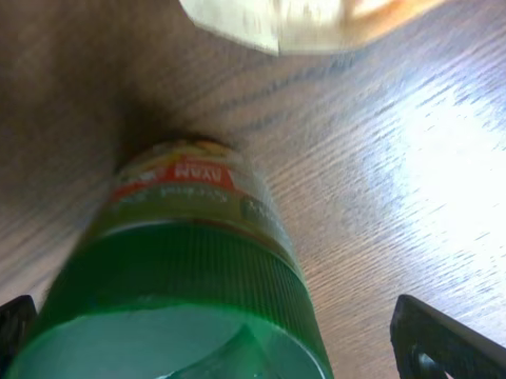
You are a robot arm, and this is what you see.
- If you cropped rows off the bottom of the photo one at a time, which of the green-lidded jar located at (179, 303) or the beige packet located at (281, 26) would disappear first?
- The green-lidded jar
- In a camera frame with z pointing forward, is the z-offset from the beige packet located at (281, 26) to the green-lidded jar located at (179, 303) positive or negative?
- Negative
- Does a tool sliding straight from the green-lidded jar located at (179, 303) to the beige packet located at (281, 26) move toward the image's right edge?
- Yes
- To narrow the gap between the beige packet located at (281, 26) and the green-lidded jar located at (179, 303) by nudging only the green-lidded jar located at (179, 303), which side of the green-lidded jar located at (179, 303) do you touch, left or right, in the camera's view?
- Left
